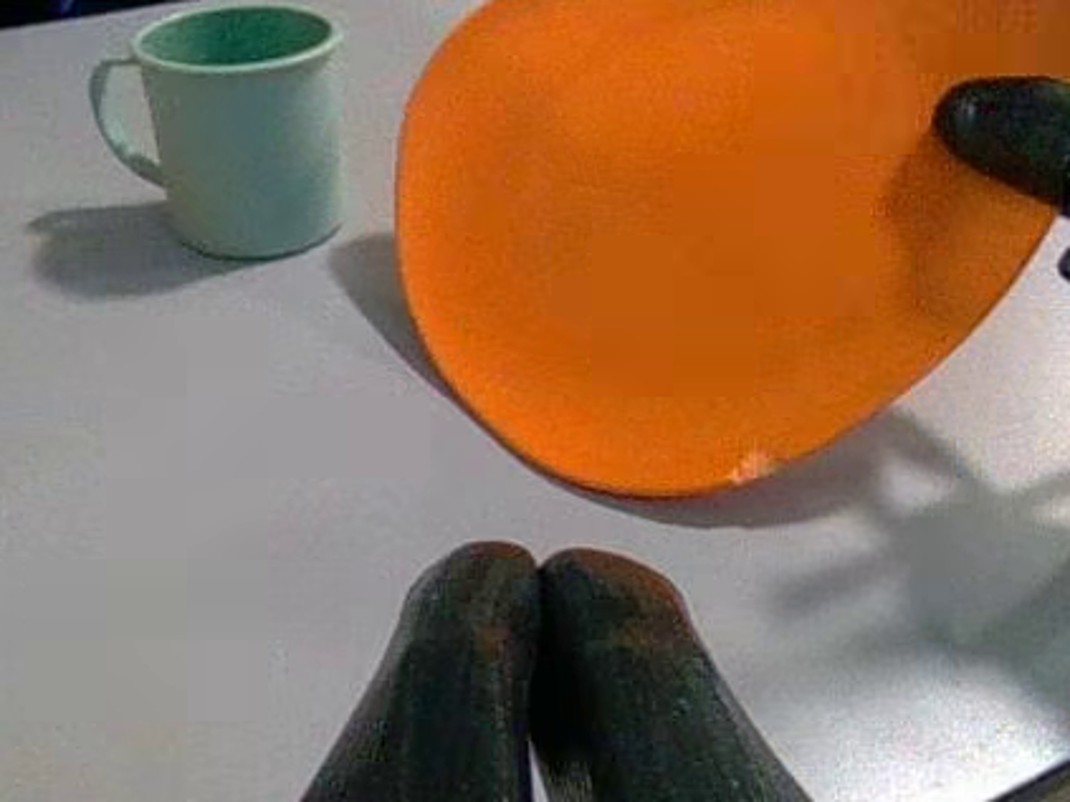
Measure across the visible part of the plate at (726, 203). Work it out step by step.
Actual size ≈ 21.6 cm
Endpoints: (398, 203), (1038, 203)
Size in the image = 1038 − 398 = 640 px
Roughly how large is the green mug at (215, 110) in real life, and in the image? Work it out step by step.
Actual size ≈ 10.4 cm
Endpoints: (215, 8), (215, 254)
Size in the image = 254 − 8 = 246 px
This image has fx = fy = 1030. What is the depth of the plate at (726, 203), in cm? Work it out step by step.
Distance from the camera = focal length × actual size / size in the image = 1030 × 21.6 / 640 = 34.8 cm
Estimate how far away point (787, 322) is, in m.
0.329
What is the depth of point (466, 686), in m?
0.075
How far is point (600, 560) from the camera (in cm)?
9.4
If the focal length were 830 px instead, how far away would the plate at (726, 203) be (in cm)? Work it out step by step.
Distance from the camera = focal length × actual size / size in the image = 830 × 21.6 / 640 = 28.0 cm
